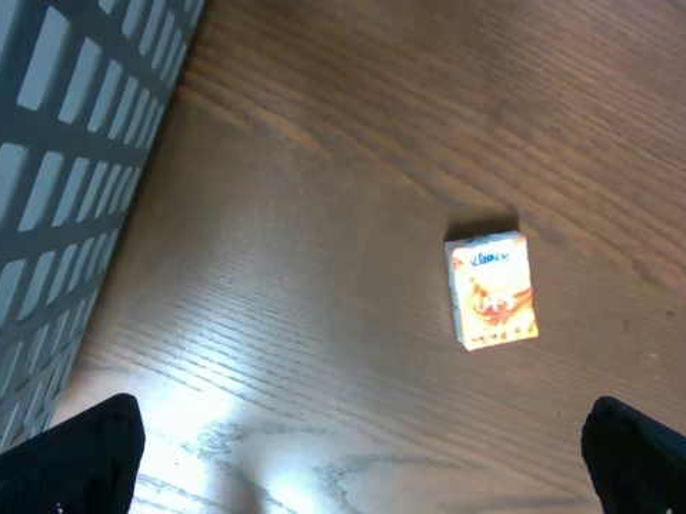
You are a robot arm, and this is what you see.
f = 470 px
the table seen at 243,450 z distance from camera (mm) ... 336
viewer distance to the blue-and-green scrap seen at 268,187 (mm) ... Not visible.
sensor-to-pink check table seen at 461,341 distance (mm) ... No pink check table in view.
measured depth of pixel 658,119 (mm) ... 340
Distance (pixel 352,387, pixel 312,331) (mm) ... 51
